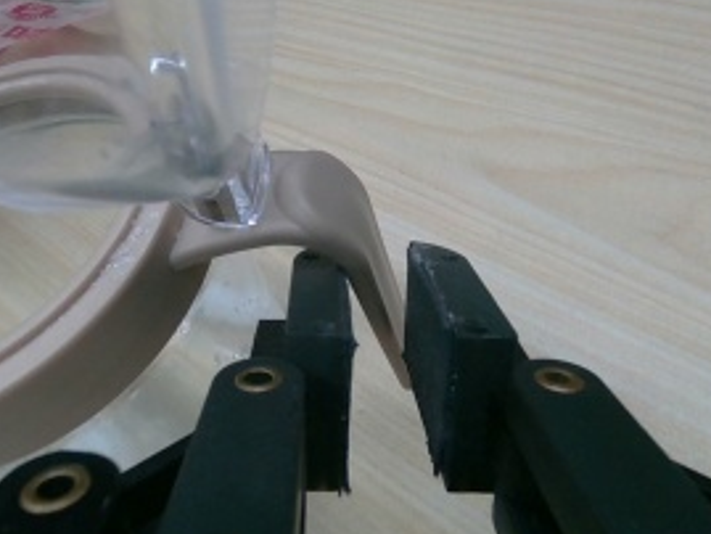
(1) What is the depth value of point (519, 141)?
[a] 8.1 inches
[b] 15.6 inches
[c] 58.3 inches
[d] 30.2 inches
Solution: a
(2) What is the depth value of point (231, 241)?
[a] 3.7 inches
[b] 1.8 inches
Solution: a
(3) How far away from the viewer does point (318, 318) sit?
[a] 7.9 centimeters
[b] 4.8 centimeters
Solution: a
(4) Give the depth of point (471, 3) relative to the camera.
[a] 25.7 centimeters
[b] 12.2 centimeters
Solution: a
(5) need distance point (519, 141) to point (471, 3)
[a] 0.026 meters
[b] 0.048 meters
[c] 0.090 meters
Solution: c
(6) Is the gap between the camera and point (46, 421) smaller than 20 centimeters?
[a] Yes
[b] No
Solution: a
